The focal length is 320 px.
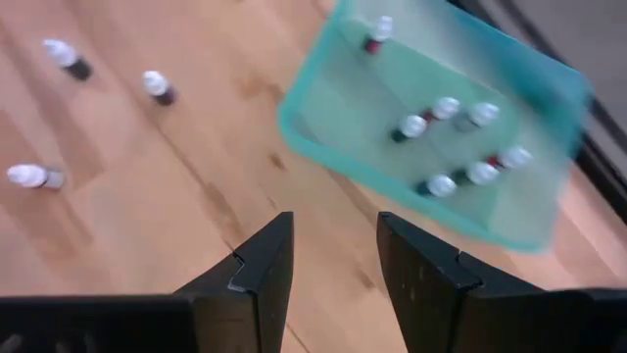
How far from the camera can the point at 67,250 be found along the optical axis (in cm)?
27.5

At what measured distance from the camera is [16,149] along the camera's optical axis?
0.283 metres

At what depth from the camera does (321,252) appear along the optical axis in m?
0.307

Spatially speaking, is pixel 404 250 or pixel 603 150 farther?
pixel 603 150

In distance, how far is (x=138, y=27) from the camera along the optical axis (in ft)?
1.047

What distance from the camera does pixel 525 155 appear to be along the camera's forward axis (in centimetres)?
30.6

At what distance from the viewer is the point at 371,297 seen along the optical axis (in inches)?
12.05

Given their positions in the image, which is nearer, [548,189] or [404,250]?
[404,250]

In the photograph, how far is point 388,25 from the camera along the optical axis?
0.315m

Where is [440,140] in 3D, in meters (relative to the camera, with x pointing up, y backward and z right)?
(0.037, -0.345, 0.139)

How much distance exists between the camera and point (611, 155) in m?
0.354

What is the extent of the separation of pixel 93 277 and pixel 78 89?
175 millimetres

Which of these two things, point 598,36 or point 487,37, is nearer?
point 487,37

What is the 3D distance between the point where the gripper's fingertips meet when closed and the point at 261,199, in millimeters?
207

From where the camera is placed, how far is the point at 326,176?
32.0 cm

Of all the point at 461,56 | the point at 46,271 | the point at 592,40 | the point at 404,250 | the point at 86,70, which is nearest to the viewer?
the point at 404,250

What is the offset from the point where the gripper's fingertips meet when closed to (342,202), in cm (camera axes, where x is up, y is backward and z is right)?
(-0.9, -20.9, 2.0)

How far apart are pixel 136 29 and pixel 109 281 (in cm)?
24.3

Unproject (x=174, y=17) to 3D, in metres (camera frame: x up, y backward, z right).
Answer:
(0.162, -0.327, -0.142)

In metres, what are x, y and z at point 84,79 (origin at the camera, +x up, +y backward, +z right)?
(0.090, -0.301, -0.217)

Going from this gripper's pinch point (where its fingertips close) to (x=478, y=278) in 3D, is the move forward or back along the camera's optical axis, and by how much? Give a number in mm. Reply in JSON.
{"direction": "back", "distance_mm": 45}

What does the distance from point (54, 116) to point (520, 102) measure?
48.4cm

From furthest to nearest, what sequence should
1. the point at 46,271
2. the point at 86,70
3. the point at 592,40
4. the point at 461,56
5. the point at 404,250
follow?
the point at 592,40
the point at 461,56
the point at 86,70
the point at 46,271
the point at 404,250

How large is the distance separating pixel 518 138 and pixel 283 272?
1.227ft

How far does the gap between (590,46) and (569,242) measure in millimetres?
252

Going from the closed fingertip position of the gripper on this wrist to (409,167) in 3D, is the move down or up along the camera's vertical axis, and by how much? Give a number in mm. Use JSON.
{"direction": "up", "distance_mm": 26}

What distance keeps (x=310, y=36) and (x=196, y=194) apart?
0.669 ft
